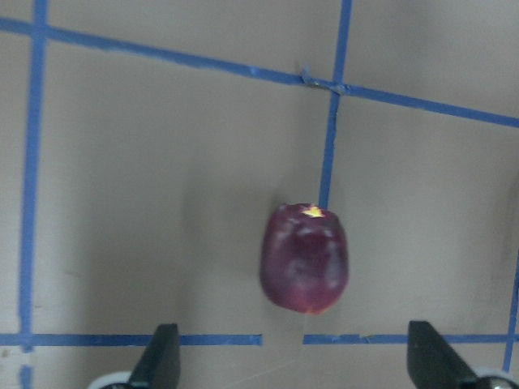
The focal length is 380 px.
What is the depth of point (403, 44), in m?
0.359
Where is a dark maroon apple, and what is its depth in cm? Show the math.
Location: (303, 267)
Opposite edges: (299, 311), (311, 204)
Size in pixels = √((311 − 299)² + (311 − 204)²) = 108 px
Real size ≈ 9.1 cm
Depth = focal length × real size ÷ size in pixels = 380 × 9.1 ÷ 108 = 32.0 cm
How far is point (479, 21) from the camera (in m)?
0.377
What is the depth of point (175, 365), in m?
0.141
